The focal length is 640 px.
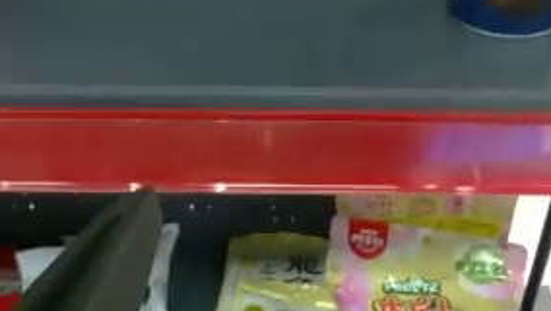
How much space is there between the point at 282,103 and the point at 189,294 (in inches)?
19.18

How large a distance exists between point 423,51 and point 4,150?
212 millimetres

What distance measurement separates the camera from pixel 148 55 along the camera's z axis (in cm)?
34.3

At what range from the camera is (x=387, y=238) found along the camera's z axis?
0.547 metres

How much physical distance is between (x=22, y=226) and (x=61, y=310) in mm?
788

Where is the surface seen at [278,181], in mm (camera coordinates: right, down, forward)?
(2, 13, 311)

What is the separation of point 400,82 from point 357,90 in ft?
0.071

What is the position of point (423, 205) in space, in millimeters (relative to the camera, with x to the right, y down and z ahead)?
(137, 46, 571)

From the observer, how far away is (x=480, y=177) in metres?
0.298

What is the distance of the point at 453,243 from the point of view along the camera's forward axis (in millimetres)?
528

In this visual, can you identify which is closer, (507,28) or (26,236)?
(507,28)

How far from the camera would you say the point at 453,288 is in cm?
52.3

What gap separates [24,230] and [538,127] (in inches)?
27.64

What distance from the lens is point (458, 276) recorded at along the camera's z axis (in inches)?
20.52

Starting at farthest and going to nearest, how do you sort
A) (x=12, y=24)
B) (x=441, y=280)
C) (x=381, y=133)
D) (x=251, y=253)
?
(x=251, y=253), (x=441, y=280), (x=12, y=24), (x=381, y=133)

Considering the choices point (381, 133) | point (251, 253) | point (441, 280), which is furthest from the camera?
point (251, 253)

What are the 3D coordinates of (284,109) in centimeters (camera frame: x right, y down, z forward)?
(0.5, -2.1, 30.4)

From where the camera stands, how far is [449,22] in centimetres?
35.1

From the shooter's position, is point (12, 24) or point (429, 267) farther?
point (429, 267)

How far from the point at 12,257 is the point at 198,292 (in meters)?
0.240

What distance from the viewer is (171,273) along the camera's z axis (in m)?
0.771

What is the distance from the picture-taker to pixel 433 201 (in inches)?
22.90
